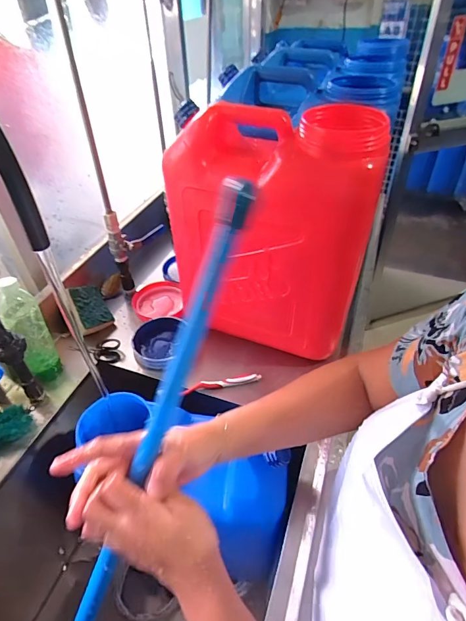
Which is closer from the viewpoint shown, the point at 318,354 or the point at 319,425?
the point at 319,425

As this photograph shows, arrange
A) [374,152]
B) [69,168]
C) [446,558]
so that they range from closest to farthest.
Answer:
1. [446,558]
2. [374,152]
3. [69,168]

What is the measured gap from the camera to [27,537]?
2.762 ft

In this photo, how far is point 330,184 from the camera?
48.2 centimetres

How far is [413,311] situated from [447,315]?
1.89m

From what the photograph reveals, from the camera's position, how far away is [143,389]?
703 mm

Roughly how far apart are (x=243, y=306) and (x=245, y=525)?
34.1 centimetres

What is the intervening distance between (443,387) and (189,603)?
27.6 cm

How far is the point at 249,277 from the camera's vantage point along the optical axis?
61.2 cm

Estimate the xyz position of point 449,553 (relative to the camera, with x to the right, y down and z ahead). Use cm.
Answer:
(12.3, 13.7, 21.2)

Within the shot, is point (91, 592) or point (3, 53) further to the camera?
point (3, 53)

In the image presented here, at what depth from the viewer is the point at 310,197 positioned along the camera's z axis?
49.3 centimetres

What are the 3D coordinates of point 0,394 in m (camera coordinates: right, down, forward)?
(-0.417, 0.150, 0.672)

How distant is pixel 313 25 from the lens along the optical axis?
175.5 cm

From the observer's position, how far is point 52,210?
81.6 cm

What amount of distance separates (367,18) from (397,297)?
1.33 meters

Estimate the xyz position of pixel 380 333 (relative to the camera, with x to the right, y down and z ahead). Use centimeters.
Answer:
(77.2, 12.2, 196.3)

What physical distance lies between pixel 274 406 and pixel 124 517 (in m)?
0.19

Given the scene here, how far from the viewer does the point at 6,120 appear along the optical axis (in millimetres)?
672

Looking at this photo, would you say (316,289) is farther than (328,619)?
Yes

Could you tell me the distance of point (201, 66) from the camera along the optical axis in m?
1.19

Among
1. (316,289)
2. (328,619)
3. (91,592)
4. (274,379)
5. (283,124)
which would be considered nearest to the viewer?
(328,619)
